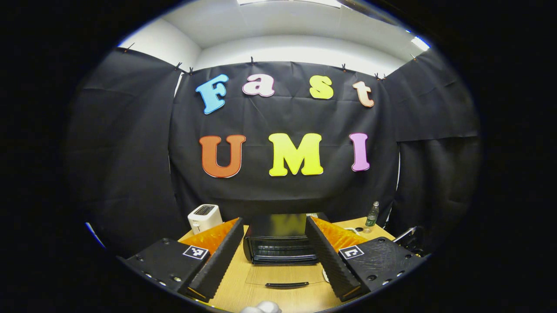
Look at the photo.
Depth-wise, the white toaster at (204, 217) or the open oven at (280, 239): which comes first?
Closer: the open oven
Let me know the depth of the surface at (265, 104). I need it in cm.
Roughly 78.6 cm from the viewpoint.
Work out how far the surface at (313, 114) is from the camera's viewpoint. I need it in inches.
31.4 in or so.
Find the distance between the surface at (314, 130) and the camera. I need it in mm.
803 mm or so.
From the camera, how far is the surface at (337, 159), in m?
I'd say 0.791 m.
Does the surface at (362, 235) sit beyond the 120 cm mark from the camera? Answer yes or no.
No
